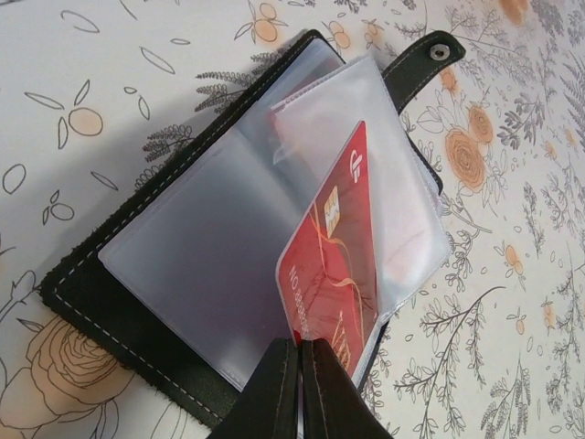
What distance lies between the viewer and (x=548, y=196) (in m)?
0.296

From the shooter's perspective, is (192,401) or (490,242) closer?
(192,401)

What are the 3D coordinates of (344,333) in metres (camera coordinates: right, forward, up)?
(0.016, 0.122, -0.035)

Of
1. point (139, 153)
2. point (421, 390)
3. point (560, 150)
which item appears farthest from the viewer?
point (560, 150)

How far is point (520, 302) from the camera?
232 millimetres

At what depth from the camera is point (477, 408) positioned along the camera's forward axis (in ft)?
0.609

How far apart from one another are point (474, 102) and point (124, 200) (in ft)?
0.781

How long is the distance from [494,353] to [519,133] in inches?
6.88

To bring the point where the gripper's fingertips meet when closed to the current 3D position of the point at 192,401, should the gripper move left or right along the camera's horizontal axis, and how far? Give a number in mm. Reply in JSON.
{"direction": "left", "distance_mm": 30}

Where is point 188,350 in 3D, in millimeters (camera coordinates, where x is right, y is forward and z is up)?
(-29, 109, -36)

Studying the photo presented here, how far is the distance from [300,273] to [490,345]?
16.0 cm

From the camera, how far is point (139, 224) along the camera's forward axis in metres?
0.108

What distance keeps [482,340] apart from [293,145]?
145mm

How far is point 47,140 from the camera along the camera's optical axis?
4.29 inches

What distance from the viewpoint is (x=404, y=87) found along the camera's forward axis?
202 millimetres

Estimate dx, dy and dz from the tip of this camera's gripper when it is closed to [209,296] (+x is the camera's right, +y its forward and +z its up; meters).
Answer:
(-0.026, 0.018, 0.012)

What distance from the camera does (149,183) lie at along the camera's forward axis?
4.51 inches

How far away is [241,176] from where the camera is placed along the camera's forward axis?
0.430 feet

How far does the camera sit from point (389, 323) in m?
0.166

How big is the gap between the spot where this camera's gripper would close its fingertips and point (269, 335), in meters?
0.028

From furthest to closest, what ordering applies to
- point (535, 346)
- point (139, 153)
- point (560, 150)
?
point (560, 150) → point (535, 346) → point (139, 153)

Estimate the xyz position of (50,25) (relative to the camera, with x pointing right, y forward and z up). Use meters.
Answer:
(-0.073, 0.117, 0.058)

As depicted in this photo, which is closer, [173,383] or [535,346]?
[173,383]

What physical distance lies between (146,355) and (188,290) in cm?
2.0

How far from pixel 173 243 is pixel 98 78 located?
0.190 ft

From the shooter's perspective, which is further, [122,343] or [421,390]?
[421,390]

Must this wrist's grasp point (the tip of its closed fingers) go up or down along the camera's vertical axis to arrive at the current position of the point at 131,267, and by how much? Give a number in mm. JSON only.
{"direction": "up", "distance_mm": 22}
